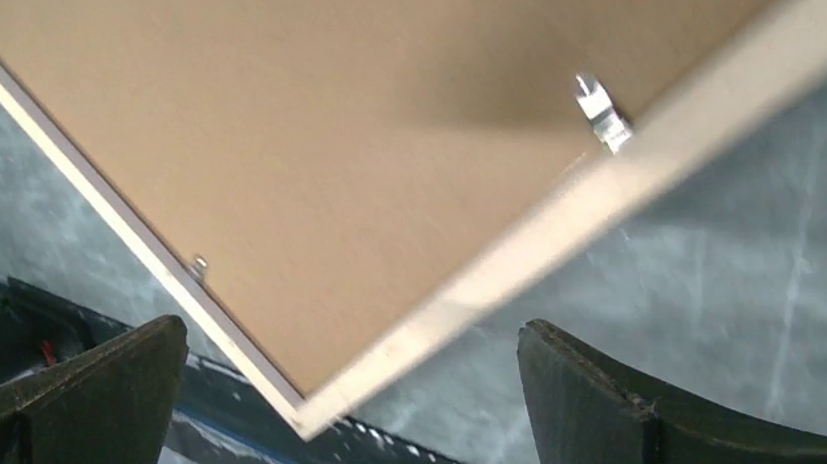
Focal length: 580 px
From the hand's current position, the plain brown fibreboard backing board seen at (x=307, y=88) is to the left.
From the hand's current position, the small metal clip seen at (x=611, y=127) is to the right.
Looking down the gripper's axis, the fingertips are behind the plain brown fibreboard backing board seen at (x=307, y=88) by 3.8 inches.
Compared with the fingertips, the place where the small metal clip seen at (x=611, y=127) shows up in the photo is higher.
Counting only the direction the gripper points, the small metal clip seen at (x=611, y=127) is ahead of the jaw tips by 1.8 inches.
